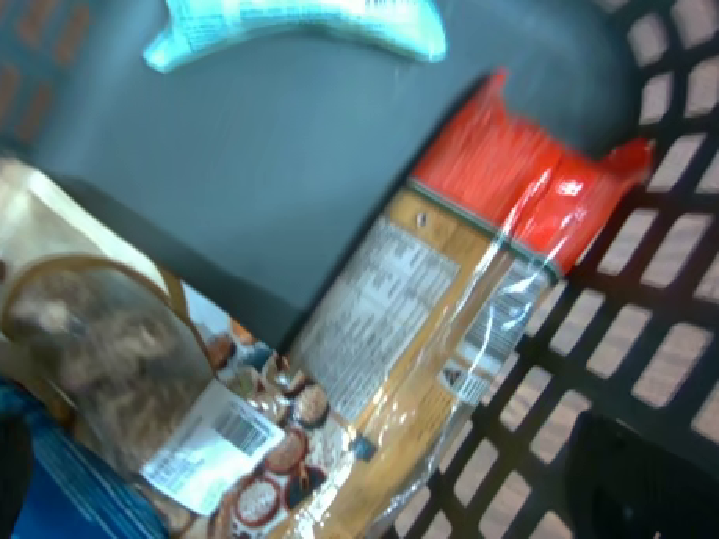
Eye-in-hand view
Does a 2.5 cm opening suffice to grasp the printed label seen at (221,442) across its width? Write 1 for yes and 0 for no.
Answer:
0
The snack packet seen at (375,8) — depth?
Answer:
roughly 19.6 cm
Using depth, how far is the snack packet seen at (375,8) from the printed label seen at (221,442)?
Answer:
roughly 18.6 cm
